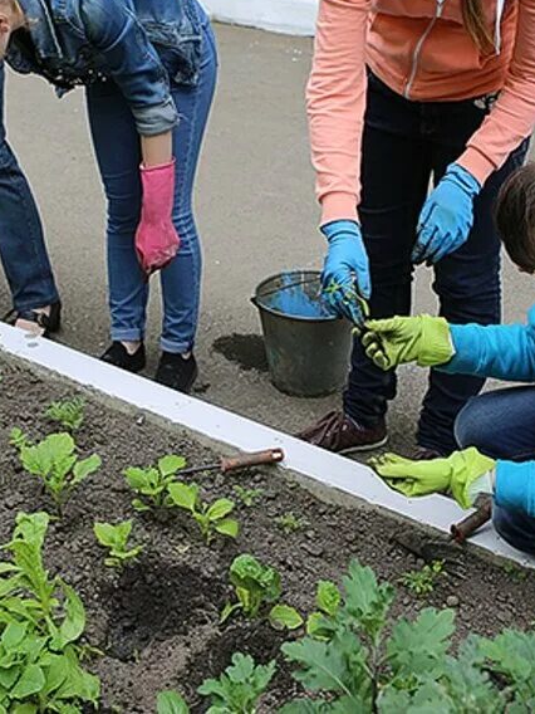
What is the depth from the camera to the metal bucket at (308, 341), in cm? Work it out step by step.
Opposite edges: (303, 269), (303, 398)
True span parallel to the image plane ≈ 33.0 cm
Span in pixels = 398 − 269 = 129 px
Focal length ≈ 1260 px
Depth = focal length × true span / span in pixels = 1260 × 33.0 / 129 = 322.3 cm
